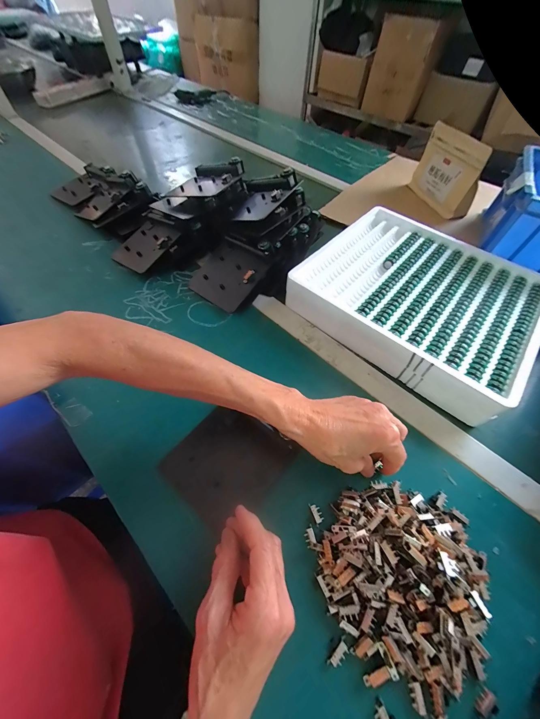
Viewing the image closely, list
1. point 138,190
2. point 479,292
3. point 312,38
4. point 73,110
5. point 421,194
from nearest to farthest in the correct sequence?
1. point 479,292
2. point 138,190
3. point 421,194
4. point 73,110
5. point 312,38

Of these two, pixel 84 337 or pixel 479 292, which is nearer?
pixel 84 337

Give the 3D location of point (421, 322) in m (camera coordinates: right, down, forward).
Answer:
(0.207, -0.051, 0.355)

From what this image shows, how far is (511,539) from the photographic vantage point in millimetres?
260

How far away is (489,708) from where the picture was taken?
19.5 cm

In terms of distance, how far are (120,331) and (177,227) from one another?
12.39 inches

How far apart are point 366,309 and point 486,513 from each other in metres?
0.267

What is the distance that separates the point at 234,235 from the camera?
1.417ft

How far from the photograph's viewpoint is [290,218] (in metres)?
0.433

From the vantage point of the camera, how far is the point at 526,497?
279 millimetres

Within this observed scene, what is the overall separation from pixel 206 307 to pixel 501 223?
0.536 m

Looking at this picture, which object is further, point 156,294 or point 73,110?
point 73,110

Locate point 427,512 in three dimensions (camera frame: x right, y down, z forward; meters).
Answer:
(0.156, 0.152, 0.257)

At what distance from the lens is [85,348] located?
8.13 inches

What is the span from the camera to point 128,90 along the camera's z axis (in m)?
1.130

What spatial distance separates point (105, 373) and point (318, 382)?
0.251 meters

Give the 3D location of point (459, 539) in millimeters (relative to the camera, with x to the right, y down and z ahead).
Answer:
(179, 170, 244)

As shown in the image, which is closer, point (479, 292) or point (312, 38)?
point (479, 292)

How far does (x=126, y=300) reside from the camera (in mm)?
424

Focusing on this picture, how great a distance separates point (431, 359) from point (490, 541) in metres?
0.191

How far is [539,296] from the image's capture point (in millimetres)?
392

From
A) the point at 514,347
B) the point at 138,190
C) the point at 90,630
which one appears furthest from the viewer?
the point at 138,190

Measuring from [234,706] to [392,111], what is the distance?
225.2 centimetres
